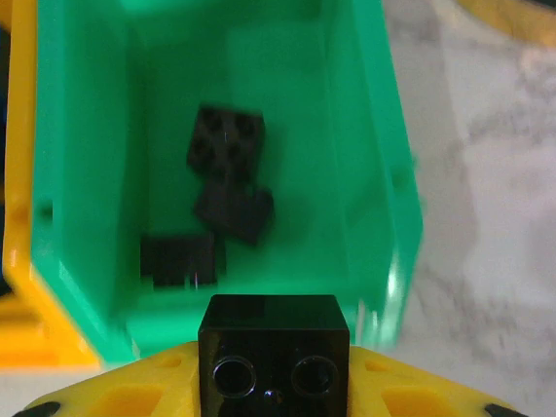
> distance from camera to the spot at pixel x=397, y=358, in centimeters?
18.1 cm
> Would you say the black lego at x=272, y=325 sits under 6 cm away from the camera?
no
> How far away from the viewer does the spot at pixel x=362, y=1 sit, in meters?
0.130 m
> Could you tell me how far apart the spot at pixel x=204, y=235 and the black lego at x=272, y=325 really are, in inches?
3.5 in
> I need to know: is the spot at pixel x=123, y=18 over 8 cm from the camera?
yes
